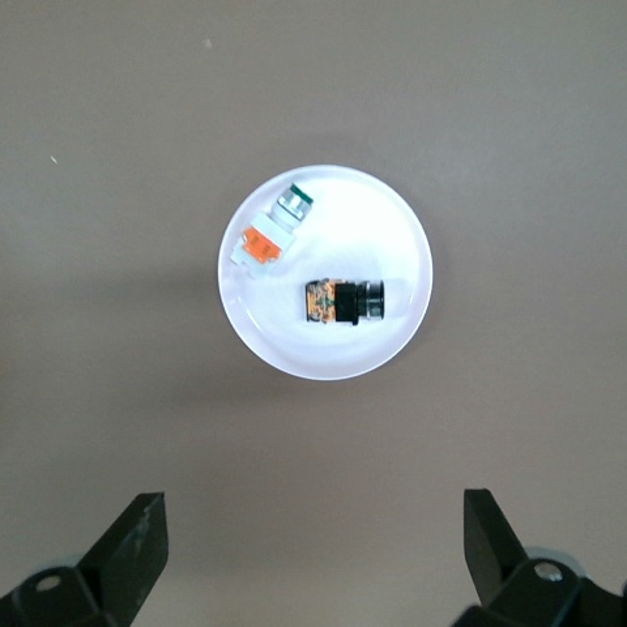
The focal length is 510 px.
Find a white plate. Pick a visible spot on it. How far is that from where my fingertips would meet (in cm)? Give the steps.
Where the fingertips would meet: pixel (314, 499), depth ≈ 16.4 cm
White plate: pixel (361, 234), depth ≈ 43.9 cm
Forward = object depth - fingertip depth = 43.9 - 16.4 = 27.5 cm
Right of the fingertips ≈ 2.2 cm
Down from the fingertips ≈ -13.0 cm
Total distance = √(forward² + right² + down²) = √(27.5² + 2.2² + (-13.0)²) = 30.5 cm
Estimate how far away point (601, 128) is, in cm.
42.1
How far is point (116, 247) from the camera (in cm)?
44.8
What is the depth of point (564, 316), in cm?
45.2
